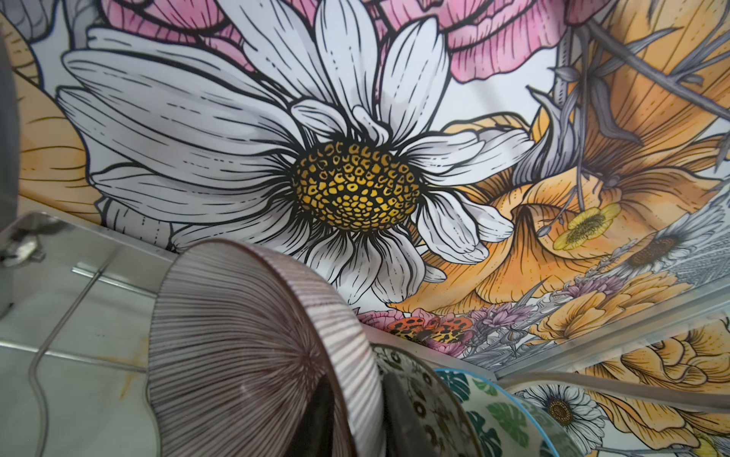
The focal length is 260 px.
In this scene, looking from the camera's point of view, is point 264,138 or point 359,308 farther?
point 359,308

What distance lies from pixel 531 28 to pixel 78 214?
12.64 inches

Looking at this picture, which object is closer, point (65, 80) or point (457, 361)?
point (65, 80)

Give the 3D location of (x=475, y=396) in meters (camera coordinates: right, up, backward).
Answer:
(0.086, -0.105, -0.186)

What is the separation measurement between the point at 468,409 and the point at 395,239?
0.142 meters

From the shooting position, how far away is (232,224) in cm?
21.0

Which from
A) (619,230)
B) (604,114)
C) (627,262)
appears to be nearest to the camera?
(604,114)

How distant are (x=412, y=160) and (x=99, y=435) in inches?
9.18

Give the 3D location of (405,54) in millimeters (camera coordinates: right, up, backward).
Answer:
(27, 101, -147)

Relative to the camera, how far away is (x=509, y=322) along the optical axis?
41.3cm

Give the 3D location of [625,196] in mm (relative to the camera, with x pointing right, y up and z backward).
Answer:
(263, 42, -250)

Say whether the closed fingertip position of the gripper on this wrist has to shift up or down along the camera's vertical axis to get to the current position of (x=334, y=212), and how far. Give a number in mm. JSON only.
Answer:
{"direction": "up", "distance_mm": 74}

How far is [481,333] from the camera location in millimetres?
428

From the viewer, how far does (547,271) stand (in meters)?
0.323

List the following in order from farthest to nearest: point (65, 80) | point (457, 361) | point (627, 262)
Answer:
1. point (457, 361)
2. point (627, 262)
3. point (65, 80)

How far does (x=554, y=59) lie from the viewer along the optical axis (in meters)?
0.160

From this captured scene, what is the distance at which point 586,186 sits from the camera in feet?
0.767

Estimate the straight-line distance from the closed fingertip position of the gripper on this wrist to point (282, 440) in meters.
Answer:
0.048

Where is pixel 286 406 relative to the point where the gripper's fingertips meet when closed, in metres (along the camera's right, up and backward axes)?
(-0.032, -0.020, -0.023)

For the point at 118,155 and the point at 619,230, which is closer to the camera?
the point at 118,155

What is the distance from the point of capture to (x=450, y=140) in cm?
18.5

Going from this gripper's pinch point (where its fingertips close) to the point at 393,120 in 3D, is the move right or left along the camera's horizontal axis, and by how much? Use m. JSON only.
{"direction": "right", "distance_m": 0.025}

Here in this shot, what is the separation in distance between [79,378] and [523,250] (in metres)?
0.368

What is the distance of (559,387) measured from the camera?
0.514 metres

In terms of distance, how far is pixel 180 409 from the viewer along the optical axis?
4.63 inches

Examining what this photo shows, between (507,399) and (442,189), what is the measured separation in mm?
147

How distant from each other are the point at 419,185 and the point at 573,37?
0.120m
